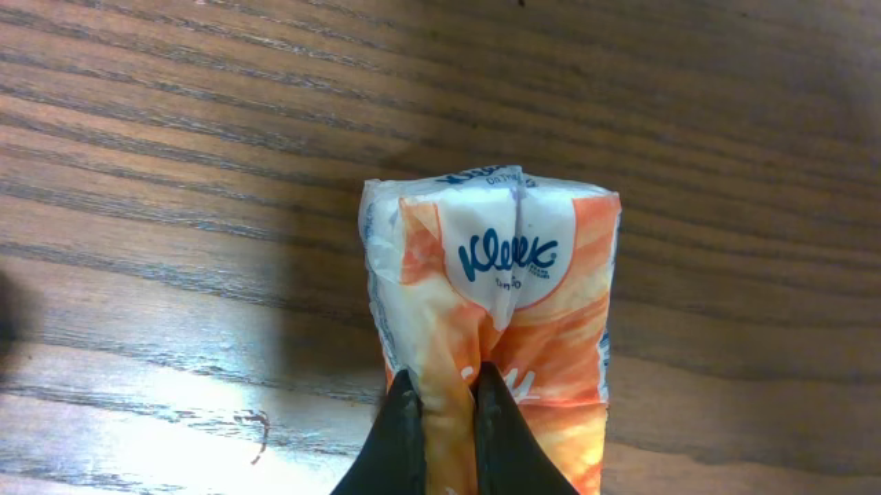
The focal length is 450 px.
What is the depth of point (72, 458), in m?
0.094
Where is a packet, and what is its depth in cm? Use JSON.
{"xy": [490, 238], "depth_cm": 8.1}
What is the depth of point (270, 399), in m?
0.101
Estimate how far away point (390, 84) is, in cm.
10.0
